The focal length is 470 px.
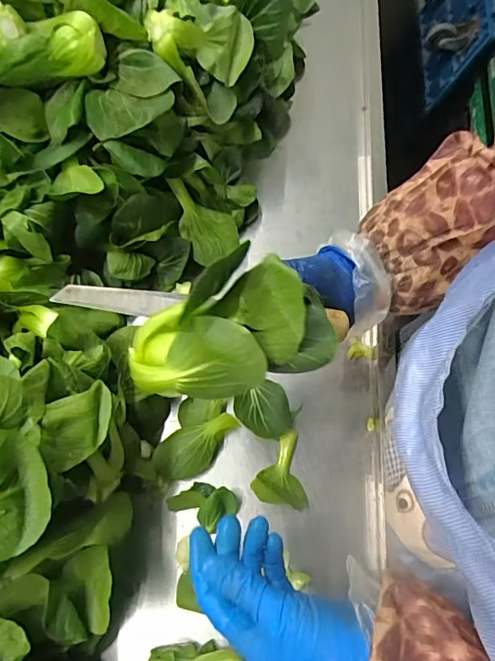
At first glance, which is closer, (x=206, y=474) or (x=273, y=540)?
(x=273, y=540)

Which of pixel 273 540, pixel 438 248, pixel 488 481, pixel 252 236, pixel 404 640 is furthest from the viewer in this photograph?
pixel 252 236

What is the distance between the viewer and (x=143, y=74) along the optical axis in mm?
450

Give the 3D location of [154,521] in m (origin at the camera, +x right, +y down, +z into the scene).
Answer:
(-0.085, 0.176, 0.427)

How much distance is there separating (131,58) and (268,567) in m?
0.453

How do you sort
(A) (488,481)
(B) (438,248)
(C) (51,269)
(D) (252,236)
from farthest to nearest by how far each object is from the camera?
(D) (252,236), (C) (51,269), (B) (438,248), (A) (488,481)

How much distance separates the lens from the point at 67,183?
1.428 feet

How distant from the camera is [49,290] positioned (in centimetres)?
41.1

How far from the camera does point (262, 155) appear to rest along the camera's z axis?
22.80 inches

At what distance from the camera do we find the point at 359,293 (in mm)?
352

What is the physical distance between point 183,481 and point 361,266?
25.3 centimetres

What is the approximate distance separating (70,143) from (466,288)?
36.2cm

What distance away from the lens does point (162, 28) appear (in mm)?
449

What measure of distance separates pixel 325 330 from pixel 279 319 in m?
0.039

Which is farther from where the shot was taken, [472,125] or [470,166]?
[472,125]

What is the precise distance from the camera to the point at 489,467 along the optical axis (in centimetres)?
20.6

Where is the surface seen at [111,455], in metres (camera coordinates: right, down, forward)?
(-0.106, 0.098, 0.365)

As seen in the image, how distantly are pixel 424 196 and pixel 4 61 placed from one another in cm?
35.8

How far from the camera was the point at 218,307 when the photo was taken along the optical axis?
0.862 ft

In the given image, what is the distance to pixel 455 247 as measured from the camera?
1.158 ft

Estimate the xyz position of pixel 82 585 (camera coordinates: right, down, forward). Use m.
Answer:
(-0.122, 0.190, 0.343)

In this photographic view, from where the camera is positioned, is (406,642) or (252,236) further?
(252,236)

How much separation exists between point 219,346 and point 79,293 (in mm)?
128
